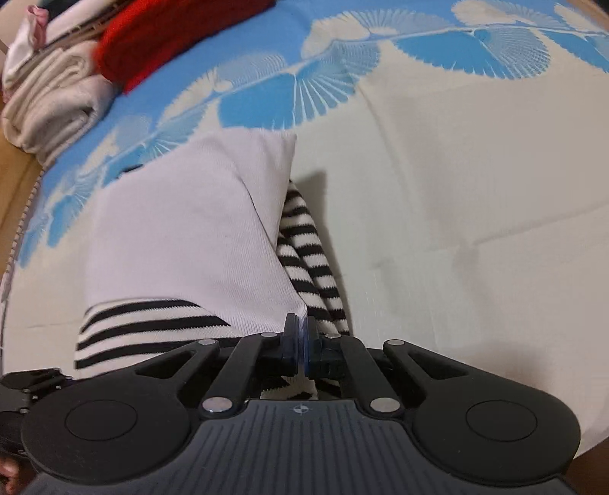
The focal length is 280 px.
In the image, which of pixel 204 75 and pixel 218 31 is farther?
pixel 218 31

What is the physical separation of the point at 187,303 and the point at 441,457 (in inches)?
5.78

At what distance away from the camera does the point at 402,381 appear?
0.069 meters

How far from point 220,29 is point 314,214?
0.764 meters

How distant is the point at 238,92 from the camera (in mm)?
398

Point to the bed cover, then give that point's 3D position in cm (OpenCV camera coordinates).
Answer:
[457, 190], at (12.8, -5.3, 20.6)

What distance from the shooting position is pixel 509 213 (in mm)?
182

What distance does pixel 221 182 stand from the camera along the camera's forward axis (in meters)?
0.163

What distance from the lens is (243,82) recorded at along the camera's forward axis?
1.337 feet

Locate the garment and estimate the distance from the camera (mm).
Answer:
(183, 244), 158 mm

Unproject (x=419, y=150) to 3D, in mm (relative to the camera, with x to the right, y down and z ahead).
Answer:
(108, -96, 233)

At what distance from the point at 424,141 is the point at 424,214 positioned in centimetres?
8.0

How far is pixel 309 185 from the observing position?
0.260 m

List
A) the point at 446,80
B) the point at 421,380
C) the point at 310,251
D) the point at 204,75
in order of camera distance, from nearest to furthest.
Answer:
1. the point at 421,380
2. the point at 310,251
3. the point at 446,80
4. the point at 204,75

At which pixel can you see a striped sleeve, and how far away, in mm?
(308, 248), 177 mm

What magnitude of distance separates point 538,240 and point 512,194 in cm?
4.6

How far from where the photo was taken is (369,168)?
0.797 feet

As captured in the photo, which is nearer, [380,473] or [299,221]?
[380,473]

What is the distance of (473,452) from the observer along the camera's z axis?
3.6 centimetres

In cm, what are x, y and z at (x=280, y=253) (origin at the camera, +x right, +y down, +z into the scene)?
(-1.2, -0.1, 16.5)
